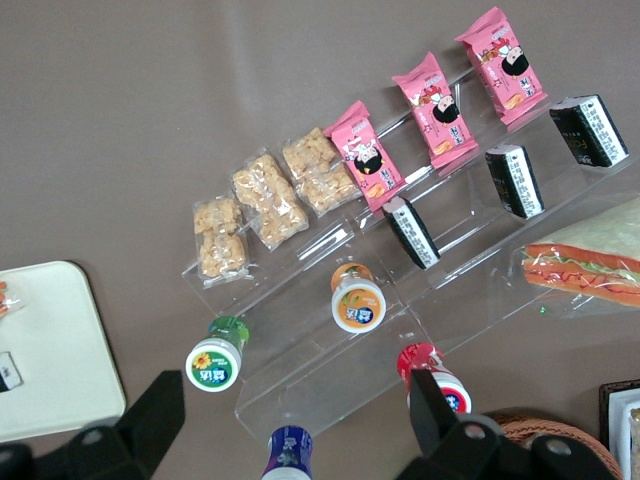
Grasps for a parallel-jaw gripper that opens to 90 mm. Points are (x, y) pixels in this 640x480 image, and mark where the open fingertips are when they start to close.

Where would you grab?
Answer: [[388, 243], [428, 220]]

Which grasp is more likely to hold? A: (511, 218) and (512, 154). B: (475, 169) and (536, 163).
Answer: B

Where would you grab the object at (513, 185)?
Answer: [[492, 204], [531, 158]]

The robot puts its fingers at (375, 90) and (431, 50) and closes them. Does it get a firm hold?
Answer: No

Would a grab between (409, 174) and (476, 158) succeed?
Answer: No

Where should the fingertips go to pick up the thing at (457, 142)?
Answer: [[404, 138], [461, 100]]

